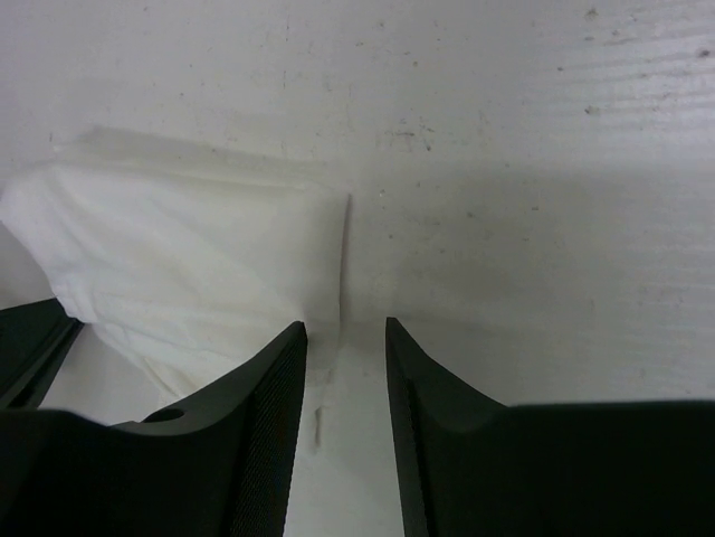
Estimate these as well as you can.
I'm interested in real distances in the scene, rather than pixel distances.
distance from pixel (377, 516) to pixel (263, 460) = 0.11 m
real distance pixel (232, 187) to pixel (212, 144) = 0.03 m
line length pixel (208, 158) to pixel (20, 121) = 0.17 m
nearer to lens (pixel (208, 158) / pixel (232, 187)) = Pixel (232, 187)
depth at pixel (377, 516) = 0.18 m
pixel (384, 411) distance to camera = 0.17 m
